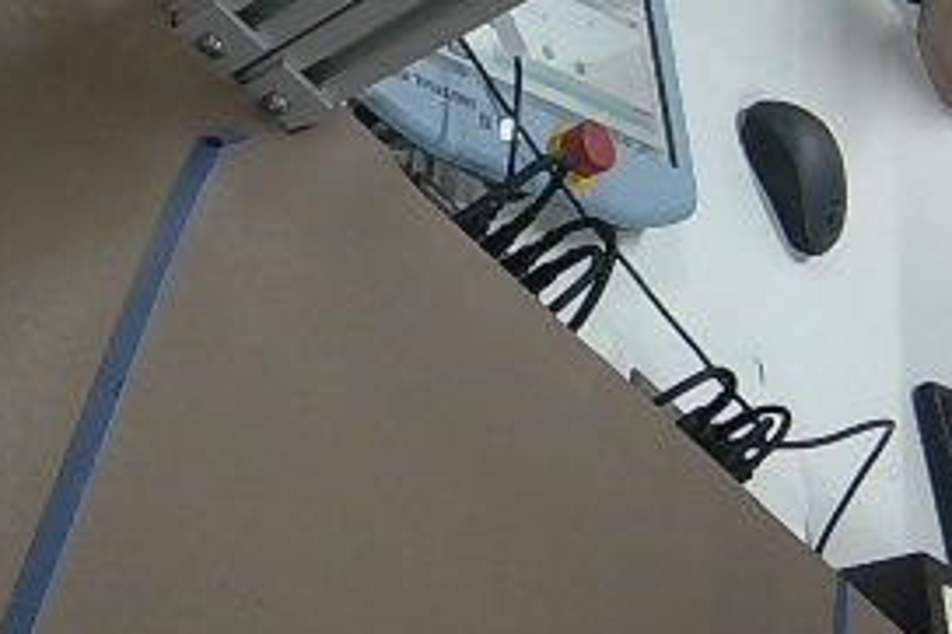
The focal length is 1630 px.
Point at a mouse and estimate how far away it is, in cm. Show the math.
Position in the image: (796, 155)
Opposite edges: (768, 103), (835, 238)
Apparent size = √((835 − 768)² + (238 − 103)²) = 151 px
Actual size ≈ 10.0 cm
Distance from the camera = focal length × actual size / apparent size = 1630 × 10.0 / 151 = 107.9 cm
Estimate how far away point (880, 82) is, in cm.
126.9
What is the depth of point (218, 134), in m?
0.56
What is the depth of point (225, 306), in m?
0.54
